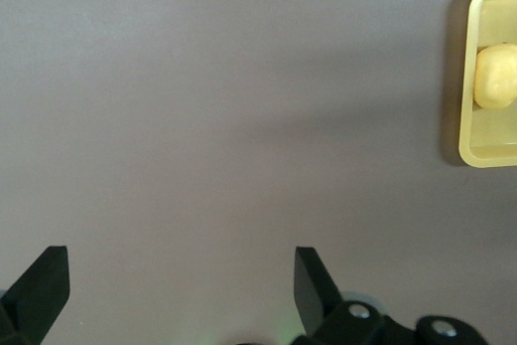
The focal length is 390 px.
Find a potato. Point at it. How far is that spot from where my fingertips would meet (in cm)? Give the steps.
Where the fingertips would meet: at (182, 272), depth ≈ 16.4 cm
Potato: at (497, 76), depth ≈ 51.0 cm
Ahead = object depth − fingertip depth = 51.0 − 16.4 = 34.6 cm
Right of the fingertips ≈ 40.0 cm
Down from the fingertips ≈ -13.0 cm
Distance = √(ahead² + right² + down²) = √(34.6² + 40.0² + (-13.0)²) = 54.5 cm
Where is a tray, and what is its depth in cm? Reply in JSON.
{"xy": [467, 84], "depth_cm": 53.8}
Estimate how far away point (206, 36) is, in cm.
55.3
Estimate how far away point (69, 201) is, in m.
0.618
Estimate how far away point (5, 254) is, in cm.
64.5
